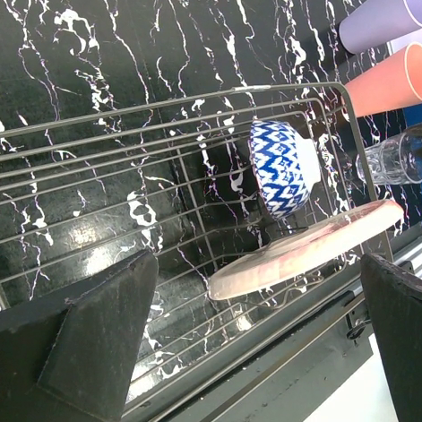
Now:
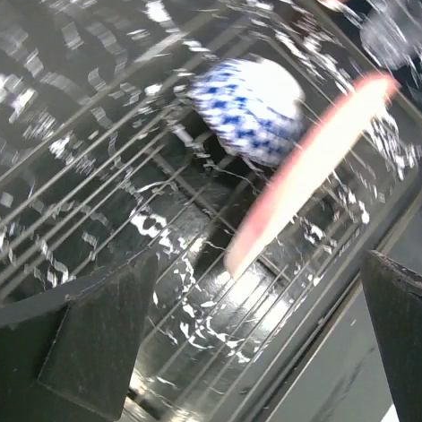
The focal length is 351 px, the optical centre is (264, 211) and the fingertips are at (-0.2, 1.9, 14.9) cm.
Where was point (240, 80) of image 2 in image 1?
[292, 145]
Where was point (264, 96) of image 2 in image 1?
[302, 166]
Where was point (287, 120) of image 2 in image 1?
[304, 190]
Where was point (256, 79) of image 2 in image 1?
[301, 150]
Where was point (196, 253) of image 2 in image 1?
[167, 256]
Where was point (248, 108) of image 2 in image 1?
[286, 168]
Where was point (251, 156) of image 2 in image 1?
[267, 203]
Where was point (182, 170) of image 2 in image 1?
[193, 182]
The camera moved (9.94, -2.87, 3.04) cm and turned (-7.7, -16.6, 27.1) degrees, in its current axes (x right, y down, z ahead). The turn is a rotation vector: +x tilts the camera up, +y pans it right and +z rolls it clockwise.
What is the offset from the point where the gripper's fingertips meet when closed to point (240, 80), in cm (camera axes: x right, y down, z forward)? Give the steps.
Match in image 1: (292, 145)
Lens distortion: small
With the camera's turn undone = (292, 145) rotated by (7.7, 16.6, -27.1) degrees = (350, 60)
Disparity in x = 350 − 240 = 110 px
Pixels from centre = 350 − 264 = 86 px
Depth = (focal length × move right − pixels from centre × move ahead) ÷ disparity = (351 × 9.94 − 86 × 3.04) ÷ 110 = (3488.94 − 261.44) ÷ 110 = 3227.5 ÷ 110 = 29.3 cm
Right of the camera = (x − centre x) × depth ÷ focal length = (240 − 264) × 29.3 ÷ 351 = -2.0 cm
Down from the camera = (y − centre y) × depth ÷ focal length = (80 − 211) × 29.3 ÷ 351 = -10.9 cm
Offset = (right, down, depth) − fingertips = (-2.0, -10.9, 29.3) − (-0.2, 1.9, 14.9) = (-1.8, -12.8, 14.4) cm
Would closing now pinch that exact spot? no
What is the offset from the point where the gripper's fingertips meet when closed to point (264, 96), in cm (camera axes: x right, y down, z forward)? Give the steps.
Match in image 1: (302, 166)
Lens distortion: small
With the camera's turn undone = (302, 166) rotated by (7.7, 16.6, -27.1) degrees = (370, 75)
Disparity in x = 370 − 264 = 106 px
Pixels from centre = 370 − 264 = 106 px
Depth = (focal length × move right − pixels from centre × move ahead) ÷ disparity = (351 × 9.94 − 106 × 3.04) ÷ 106 = (3488.94 − 322.24) ÷ 106 = 3166.7 ÷ 106 = 29.9 cm
Right of the camera = (x − centre x) × depth ÷ focal length = (264 − 264) × 29.9 ÷ 351 = 0.0 cm
Down from the camera = (y − centre y) × depth ÷ focal length = (96 − 211) × 29.9 ÷ 351 = -9.8 cm
Offset = (right, down, depth) − fingertips = (0.0, -9.8, 29.9) − (-0.2, 1.9, 14.9) = (0.2, -11.7, 15.0) cm
Would closing now pinch that exact spot? no
